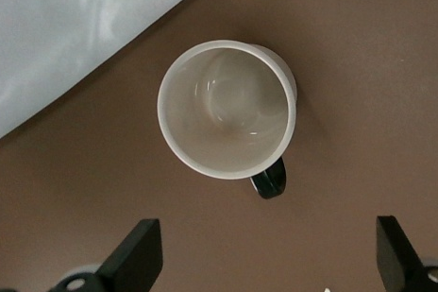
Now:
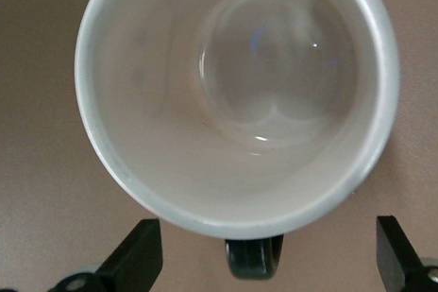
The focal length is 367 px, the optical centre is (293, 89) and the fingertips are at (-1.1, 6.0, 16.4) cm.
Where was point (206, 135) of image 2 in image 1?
[227, 141]
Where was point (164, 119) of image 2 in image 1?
[204, 141]
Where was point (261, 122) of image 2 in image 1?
[255, 124]
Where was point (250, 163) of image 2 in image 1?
[254, 145]
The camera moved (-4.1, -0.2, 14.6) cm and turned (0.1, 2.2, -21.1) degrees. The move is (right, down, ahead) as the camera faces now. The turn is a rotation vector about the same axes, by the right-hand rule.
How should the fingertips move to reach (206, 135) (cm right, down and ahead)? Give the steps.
In image 1: (227, 141)
Lens distortion: small
Without the rotation = (227, 141) rotated by (-0.1, -2.2, 21.1) degrees = (198, 112)
Disparity in y = 112 - 135 = -23 px
Pixels from centre = 112 - 89 = 23 px
Depth = (focal length · move down - pixels from centre · move ahead) / disparity = (367 · (-0.2) - 23 · 14.6) / (-23) = (-73.4 - 335.8) / (-23) = -409.2 / (-23) = 17.8 cm
Right of the camera = (x - centre x) · depth / focal length = (206 - 293) · 17.8 / 367 = -4.2 cm
Down from the camera = (y - centre y) · depth / focal length = (135 - 89) · 17.8 / 367 = 2.2 cm
Offset = (right, down, depth) - fingertips = (-4.2, 2.2, 17.8) - (-1.1, 6.0, 16.4) = (-3.1, -3.8, 1.4) cm
If I closed now, would that point be between the fingertips? no
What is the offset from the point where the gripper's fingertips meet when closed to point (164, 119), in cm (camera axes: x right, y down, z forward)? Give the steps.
In image 1: (204, 141)
Lens distortion: small, but there's too little parallax to triangulate reliably
Depth by eye ≈ 15.0 cm
Right of the camera = (x - centre x) · depth / focal length = (164 - 293) · 15.0 / 367 = -5.3 cm
Down from the camera = (y - centre y) · depth / focal length = (119 - 89) · 15.0 / 367 = 1.2 cm
Offset = (right, down, depth) - fingertips = (-5.3, 1.2, 15.0) - (-1.1, 6.0, 16.4) = (-4.2, -4.8, -1.4) cm
If I closed now, would that point be between the fingertips? no
